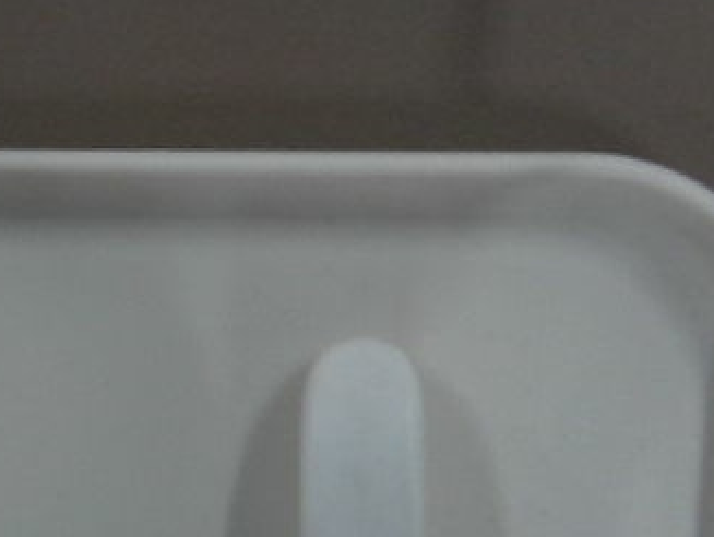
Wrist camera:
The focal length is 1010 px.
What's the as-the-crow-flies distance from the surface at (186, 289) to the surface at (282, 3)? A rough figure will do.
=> ~4 cm
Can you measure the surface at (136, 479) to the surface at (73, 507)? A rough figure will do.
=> 1 cm
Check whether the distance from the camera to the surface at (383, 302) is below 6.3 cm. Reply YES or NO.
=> NO
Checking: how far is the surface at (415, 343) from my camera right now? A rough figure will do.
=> Around 16 cm.
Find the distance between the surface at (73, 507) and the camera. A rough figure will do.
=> The depth is 15 cm.
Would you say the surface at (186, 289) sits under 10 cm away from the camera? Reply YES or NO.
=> NO
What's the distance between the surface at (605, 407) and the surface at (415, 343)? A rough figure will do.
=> 3 cm
